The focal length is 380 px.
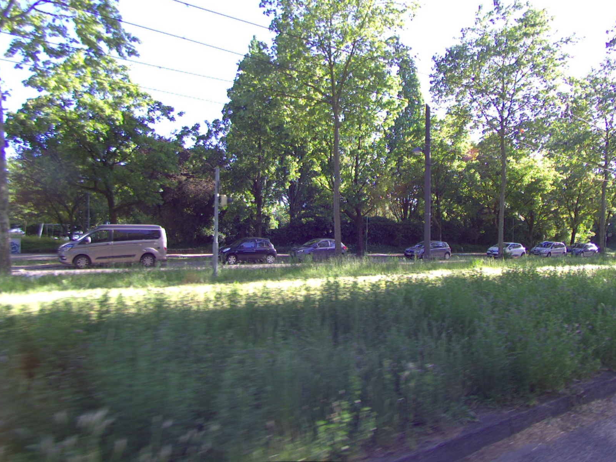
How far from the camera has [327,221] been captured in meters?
37.0

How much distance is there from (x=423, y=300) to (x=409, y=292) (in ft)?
0.93

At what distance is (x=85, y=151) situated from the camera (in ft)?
65.5

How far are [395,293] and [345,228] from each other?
33234 millimetres

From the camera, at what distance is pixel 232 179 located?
25.4 m

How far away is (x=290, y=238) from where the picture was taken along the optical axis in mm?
36024

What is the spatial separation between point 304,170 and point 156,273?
26439 millimetres

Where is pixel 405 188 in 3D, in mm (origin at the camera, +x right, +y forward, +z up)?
(9496, 36816, 3954)

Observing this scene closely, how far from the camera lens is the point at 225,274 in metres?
12.2

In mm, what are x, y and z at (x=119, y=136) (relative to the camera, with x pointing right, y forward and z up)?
(-10365, 20860, 4996)

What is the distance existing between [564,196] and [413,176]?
22.5m

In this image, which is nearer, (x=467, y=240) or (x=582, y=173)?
(x=582, y=173)

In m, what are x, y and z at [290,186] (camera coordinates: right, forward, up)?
(-1.79, 38.43, 4.37)

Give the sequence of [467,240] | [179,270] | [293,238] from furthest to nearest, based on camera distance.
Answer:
[467,240], [293,238], [179,270]

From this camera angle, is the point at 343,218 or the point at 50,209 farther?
the point at 343,218

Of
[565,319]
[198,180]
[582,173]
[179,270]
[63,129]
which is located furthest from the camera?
[582,173]

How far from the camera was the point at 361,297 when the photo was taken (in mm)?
5641

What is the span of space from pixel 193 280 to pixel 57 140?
12.1 meters

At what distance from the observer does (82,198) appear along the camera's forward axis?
29116 mm

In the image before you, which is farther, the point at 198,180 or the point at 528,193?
the point at 528,193

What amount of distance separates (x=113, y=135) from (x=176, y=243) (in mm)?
13123

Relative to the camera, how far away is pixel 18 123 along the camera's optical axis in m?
16.8

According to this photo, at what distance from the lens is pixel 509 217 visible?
51069 mm
